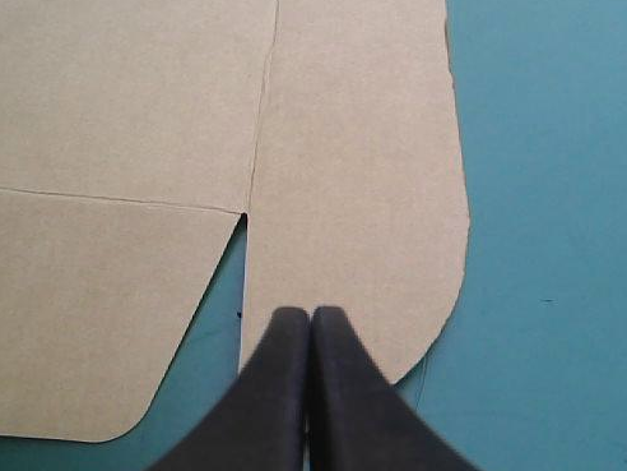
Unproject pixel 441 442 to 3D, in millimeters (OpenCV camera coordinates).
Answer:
(16, 25, 80)

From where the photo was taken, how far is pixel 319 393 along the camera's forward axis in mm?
96

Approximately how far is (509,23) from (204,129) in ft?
0.605

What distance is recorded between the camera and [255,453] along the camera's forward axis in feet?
0.242

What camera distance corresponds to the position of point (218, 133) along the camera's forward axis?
0.921ft

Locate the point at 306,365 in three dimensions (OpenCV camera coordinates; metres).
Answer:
(-0.001, 0.020, 0.099)

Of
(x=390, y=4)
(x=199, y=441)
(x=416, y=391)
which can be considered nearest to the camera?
(x=199, y=441)

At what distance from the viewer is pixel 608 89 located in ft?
1.060

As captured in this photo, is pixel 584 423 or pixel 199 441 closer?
pixel 199 441

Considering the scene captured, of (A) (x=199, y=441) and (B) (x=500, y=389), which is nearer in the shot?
(A) (x=199, y=441)

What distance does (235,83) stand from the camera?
0.968ft

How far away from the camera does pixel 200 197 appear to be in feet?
0.872

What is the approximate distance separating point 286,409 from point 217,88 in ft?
0.760

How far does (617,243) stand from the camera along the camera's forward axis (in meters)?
0.279

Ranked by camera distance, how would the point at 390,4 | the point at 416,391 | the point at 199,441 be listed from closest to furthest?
the point at 199,441 → the point at 416,391 → the point at 390,4

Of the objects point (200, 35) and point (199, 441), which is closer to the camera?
point (199, 441)

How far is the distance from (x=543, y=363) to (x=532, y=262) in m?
0.044

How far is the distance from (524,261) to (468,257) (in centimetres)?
2.4

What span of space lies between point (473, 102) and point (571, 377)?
13.9 cm

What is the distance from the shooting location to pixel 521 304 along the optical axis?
0.263m

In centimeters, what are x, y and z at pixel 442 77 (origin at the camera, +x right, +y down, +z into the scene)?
(6.4, -7.9, 31.0)

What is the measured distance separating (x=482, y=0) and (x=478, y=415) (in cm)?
23.4

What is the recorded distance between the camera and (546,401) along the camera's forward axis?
24.4cm
